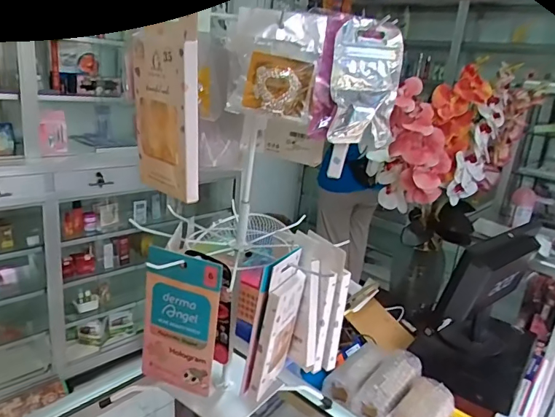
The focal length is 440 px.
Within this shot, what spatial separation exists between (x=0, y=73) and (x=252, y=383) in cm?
187.7

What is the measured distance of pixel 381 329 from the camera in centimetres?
109.1

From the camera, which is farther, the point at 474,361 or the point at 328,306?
the point at 474,361

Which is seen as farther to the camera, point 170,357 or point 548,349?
point 548,349

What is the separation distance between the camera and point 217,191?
2285mm

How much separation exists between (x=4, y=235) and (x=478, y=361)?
1.638 meters

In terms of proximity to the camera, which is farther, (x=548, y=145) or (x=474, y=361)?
(x=548, y=145)

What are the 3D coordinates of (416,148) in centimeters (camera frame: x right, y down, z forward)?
(33.8, -14.5, 106.3)

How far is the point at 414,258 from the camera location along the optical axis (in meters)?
1.181

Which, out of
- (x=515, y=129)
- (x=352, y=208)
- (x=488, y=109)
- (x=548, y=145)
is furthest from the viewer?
(x=352, y=208)

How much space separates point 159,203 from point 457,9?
1.901 metres

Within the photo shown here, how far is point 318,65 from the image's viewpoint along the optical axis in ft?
1.105

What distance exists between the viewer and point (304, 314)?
468 mm

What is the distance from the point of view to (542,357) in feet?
3.700

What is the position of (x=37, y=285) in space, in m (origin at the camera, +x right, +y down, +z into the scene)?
(-0.925, 0.296, 1.692)

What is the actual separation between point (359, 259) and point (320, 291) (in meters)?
2.296

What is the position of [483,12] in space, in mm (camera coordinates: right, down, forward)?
(1172, -1114, 2501)

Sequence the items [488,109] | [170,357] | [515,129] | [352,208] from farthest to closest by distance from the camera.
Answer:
1. [352,208]
2. [515,129]
3. [488,109]
4. [170,357]

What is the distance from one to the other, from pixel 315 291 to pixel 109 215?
1631 mm

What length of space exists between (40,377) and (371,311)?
4.517ft

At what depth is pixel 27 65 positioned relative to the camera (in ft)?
5.241

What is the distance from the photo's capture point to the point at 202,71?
34.1 cm

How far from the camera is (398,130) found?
42.05 inches
